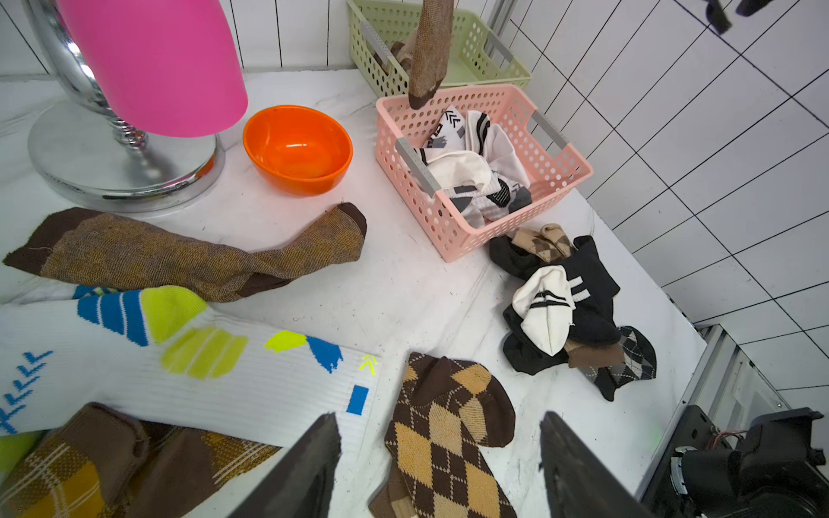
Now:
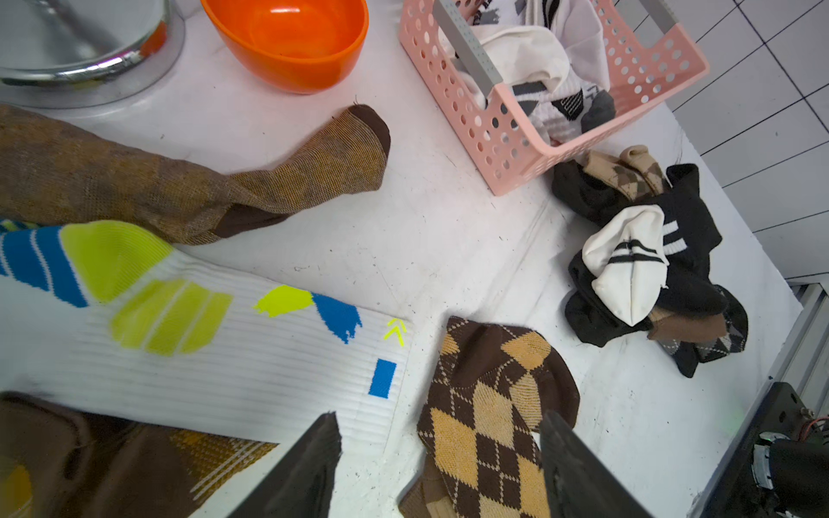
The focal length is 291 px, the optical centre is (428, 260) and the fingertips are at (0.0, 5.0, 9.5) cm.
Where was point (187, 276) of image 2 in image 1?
[217, 325]
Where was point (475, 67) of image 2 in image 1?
[422, 179]
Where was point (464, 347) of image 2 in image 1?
[421, 375]
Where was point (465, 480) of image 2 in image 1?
[422, 480]
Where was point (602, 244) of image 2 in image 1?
[525, 295]
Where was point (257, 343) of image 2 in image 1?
[265, 371]
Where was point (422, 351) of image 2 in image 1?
[389, 380]
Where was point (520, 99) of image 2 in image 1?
[459, 196]
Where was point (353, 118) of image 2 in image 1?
[340, 212]
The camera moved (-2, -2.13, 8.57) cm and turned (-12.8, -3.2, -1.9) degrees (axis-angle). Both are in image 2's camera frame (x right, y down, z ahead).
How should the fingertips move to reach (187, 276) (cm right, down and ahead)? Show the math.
Match in image 1: (217, 325)
Lens distortion: small
Without the rotation = (217, 325) rotated by (12.8, 3.2, 1.9) degrees = (244, 251)
Parallax in x = 244 - 187 = 57 px
Pixels from centre = 244 - 428 = -184 px
Depth = (focal length * move right - pixels from centre * move ahead) / parallax = (291 * (-2) - (-184) * 8.57) / 57 = (-582 - (-1576.88)) / 57 = 994.88 / 57 = 17.5 cm
Right of the camera = (x - centre x) * depth / focal length = (187 - 428) * 17.5 / 291 = -14.5 cm
Down from the camera = (y - centre y) * depth / focal length = (276 - 260) * 17.5 / 291 = 1.0 cm
Offset = (right, down, depth) - fingertips = (-14.5, 1.0, 17.5) - (0.0, 5.0, 9.5) = (-14.5, -4.0, 8.0) cm
Between the fingers? no
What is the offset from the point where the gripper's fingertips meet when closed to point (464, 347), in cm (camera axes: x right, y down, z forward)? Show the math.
Match in image 1: (421, 375)
Lens distortion: small, but non-square pixels can throw off triangulation
Depth ~ 22.5 cm
Right of the camera ~ 2.8 cm
Down from the camera ~ 6.3 cm
Offset = (right, down, depth) - fingertips = (2.8, 6.3, 22.5) - (0.0, 5.0, 9.5) = (2.8, 1.3, 13.0) cm
Between the fingers? no
